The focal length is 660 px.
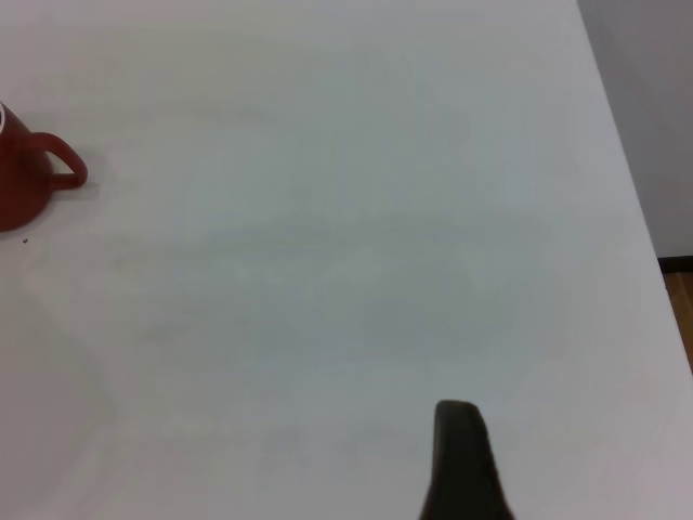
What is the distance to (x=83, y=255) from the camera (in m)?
0.457

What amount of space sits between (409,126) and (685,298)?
1.051 metres

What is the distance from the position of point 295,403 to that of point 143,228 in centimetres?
16.9

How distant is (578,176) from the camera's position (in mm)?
486

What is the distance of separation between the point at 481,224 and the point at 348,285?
0.106 m

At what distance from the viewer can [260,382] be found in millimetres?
413

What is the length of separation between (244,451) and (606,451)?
21.5 cm

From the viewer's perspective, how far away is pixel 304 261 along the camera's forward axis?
45.5cm

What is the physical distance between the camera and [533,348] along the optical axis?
42.3cm

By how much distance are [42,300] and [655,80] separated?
2.057 feet

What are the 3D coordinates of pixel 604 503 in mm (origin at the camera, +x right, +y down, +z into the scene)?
(150, 135, 379)

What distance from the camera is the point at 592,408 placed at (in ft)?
1.327

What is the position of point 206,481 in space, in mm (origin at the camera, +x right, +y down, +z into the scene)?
(-78, 126, 385)

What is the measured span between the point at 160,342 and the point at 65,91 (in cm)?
23.4

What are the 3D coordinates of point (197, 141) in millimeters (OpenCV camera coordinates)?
(-109, -95, 503)

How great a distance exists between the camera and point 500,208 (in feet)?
1.554

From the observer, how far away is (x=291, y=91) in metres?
0.526

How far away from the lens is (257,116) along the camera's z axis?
514 mm
